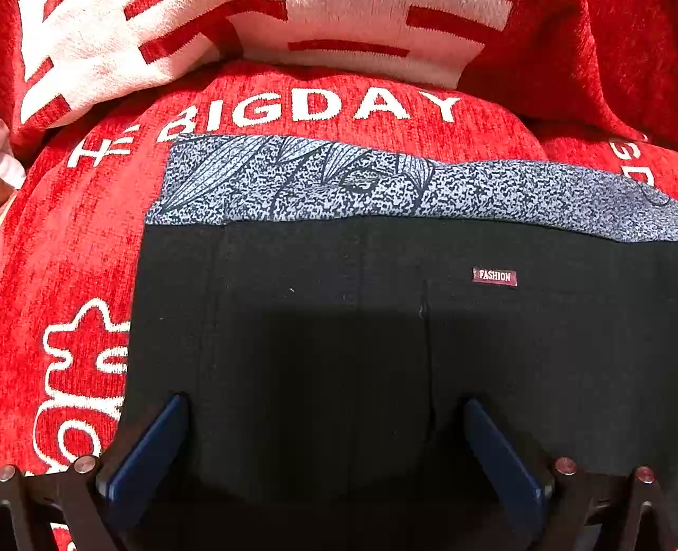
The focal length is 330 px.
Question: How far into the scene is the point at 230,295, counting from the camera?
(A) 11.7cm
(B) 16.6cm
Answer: (A) 11.7cm

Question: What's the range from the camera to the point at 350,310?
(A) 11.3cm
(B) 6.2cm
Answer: (A) 11.3cm

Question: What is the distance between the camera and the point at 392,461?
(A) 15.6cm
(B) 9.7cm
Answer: (B) 9.7cm

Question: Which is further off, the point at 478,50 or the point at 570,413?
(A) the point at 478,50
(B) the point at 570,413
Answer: (A) the point at 478,50

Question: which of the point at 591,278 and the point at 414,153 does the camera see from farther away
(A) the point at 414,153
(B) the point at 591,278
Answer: (A) the point at 414,153

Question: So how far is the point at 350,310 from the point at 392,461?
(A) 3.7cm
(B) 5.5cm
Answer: (B) 5.5cm

